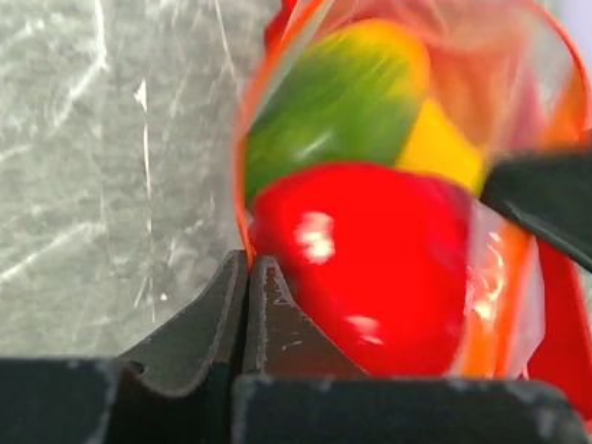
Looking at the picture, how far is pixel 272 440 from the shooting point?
31mm

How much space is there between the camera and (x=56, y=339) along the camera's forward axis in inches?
15.18

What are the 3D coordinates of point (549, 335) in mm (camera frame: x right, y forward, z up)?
(259, 587, -115)

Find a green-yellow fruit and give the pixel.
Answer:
(344, 103)

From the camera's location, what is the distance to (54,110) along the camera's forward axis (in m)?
0.409

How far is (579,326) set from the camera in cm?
56.2

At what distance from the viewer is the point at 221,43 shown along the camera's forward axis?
0.493 meters

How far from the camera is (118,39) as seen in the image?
1.456 feet

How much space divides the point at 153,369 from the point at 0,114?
14.95 inches

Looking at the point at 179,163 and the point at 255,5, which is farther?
the point at 255,5

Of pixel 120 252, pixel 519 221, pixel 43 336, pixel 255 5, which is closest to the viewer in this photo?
pixel 519 221

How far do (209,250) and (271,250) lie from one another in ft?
1.022

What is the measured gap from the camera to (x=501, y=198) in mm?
154

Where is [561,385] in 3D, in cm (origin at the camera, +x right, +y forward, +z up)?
(26.7, 58.1, -16.5)

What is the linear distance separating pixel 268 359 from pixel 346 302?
0.215 feet

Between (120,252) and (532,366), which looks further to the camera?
(532,366)

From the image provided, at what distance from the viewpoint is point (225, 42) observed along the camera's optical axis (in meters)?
0.495

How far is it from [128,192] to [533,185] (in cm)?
33.8
